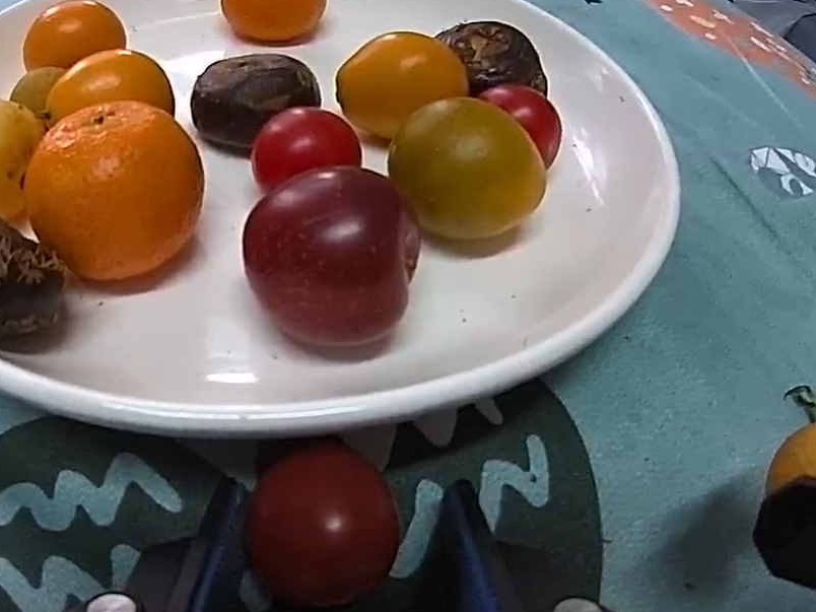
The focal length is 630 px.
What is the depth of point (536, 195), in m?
0.159
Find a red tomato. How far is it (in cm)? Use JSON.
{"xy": [304, 139], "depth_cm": 15.7}
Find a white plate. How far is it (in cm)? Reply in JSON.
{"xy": [187, 354], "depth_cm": 14.1}
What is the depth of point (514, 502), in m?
0.133
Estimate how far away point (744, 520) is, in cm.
12.9
